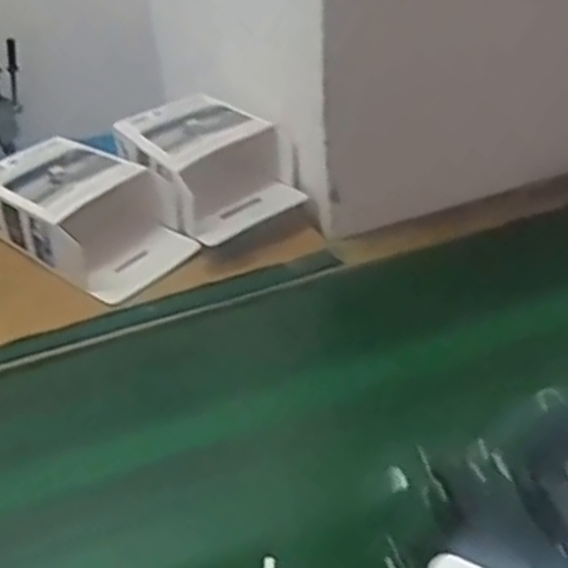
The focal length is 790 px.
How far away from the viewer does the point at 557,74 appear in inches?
59.31

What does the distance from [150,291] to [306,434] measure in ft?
0.834

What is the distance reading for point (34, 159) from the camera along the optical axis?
0.927 meters

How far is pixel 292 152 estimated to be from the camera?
908 millimetres

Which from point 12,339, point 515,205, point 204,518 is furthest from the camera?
point 515,205

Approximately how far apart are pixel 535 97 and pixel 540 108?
0.029 meters

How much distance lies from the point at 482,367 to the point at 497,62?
0.908 metres

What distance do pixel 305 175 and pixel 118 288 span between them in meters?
0.243

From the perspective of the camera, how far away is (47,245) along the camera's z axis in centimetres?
83.5

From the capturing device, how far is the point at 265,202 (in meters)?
0.898

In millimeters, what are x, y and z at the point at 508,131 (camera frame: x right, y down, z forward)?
(444, -302, 1624)

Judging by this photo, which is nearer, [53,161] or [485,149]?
[53,161]

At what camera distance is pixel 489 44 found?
1467mm

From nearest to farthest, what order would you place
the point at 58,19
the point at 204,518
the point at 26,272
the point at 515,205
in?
the point at 204,518, the point at 26,272, the point at 515,205, the point at 58,19

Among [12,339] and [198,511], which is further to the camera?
[12,339]

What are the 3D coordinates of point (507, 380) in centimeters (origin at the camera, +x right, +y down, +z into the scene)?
(20.7, 9.0, 75.2)

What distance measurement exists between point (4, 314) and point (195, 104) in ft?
1.239

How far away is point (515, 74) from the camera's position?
1.518m

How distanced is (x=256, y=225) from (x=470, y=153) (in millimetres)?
890

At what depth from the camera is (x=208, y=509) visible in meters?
0.591

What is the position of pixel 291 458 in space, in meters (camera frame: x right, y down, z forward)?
(0.006, 0.141, 0.635)

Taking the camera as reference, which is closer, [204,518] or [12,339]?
[204,518]

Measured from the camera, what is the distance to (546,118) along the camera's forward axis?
5.196ft
